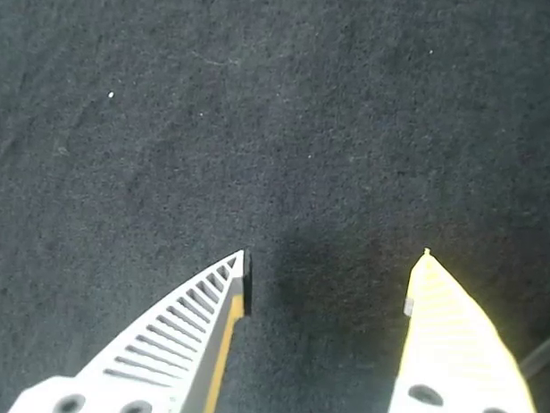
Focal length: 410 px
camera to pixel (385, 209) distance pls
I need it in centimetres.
12.7 centimeters
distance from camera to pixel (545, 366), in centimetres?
11.5 centimeters
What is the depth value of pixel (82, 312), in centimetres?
15.5 centimeters
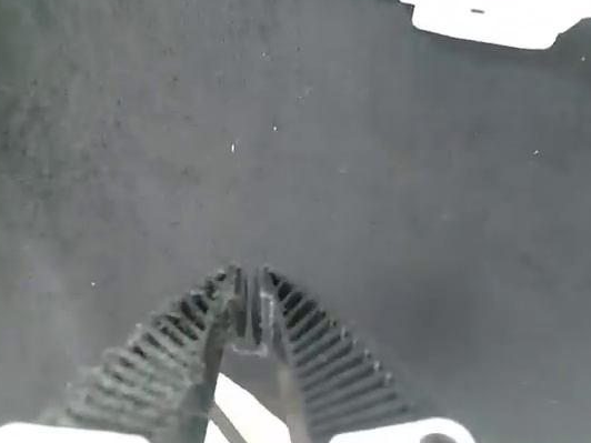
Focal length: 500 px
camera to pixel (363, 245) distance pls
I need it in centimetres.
22.5 centimeters
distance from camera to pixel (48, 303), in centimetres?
22.5 centimeters
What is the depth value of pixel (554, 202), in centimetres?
22.3 centimeters
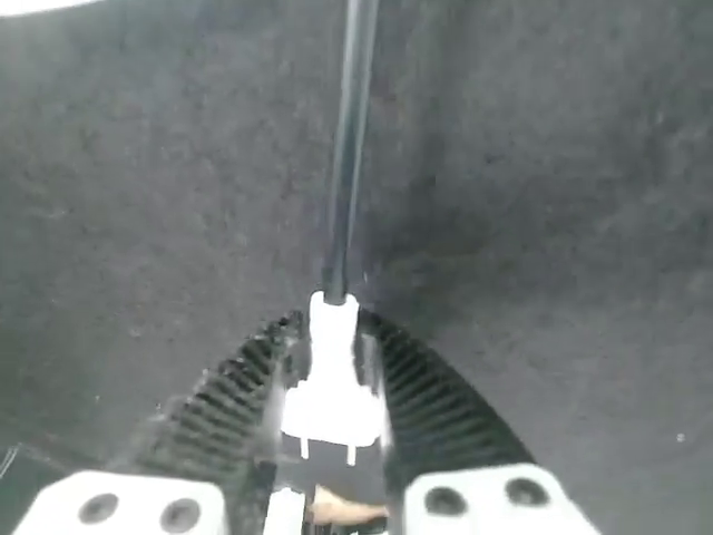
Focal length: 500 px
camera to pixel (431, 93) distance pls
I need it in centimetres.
11.2 centimeters
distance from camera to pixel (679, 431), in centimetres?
18.0 centimeters
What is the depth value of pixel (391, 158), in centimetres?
12.2 centimeters
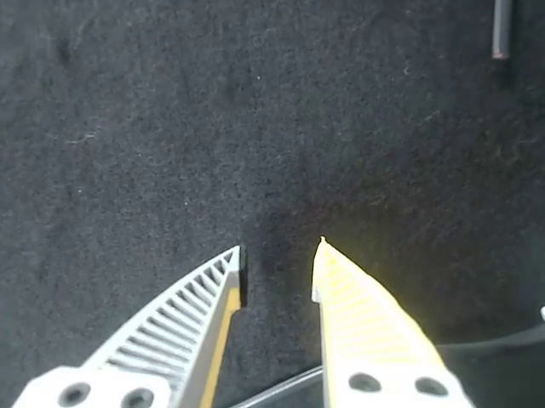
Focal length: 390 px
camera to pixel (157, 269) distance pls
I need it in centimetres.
14.0 centimeters
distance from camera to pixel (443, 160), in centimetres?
11.7 centimeters
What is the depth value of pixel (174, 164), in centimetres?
13.5 centimeters
